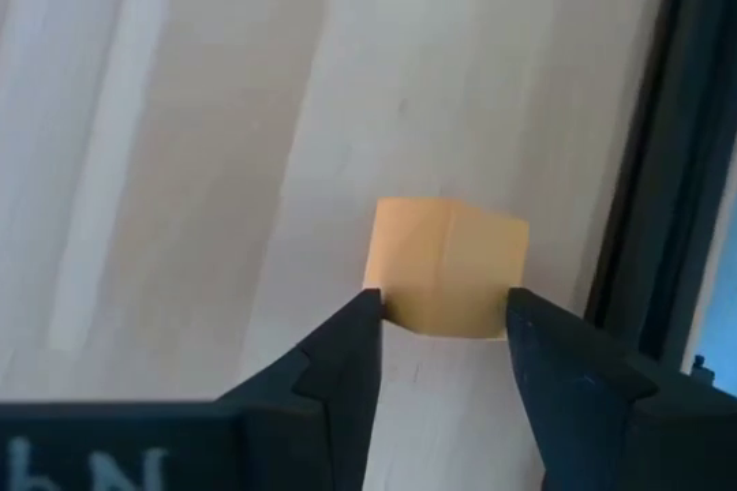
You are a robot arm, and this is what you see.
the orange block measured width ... 39 millimeters
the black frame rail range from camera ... 123 millimeters
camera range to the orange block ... 101 millimeters
